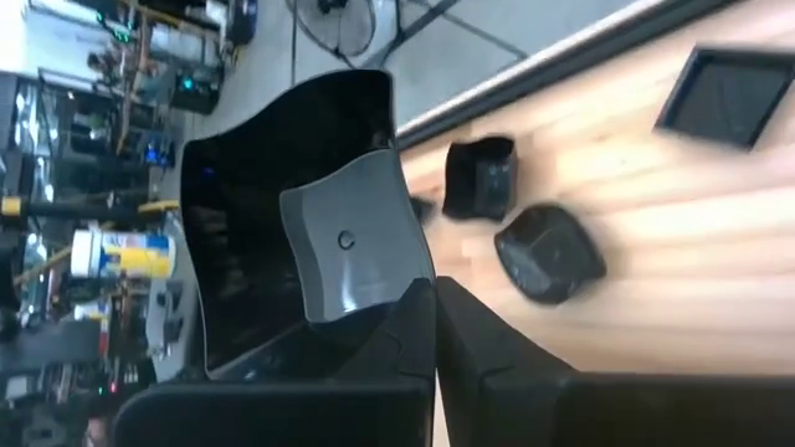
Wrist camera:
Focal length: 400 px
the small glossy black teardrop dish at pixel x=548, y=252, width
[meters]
The small glossy black teardrop dish at pixel x=548, y=252: about 0.081 m.

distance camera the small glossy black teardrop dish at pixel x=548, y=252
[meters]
It's roughly 0.366 m from the lens.

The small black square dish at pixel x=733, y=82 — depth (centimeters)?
The camera is 26.9 cm from the small black square dish at pixel x=733, y=82.

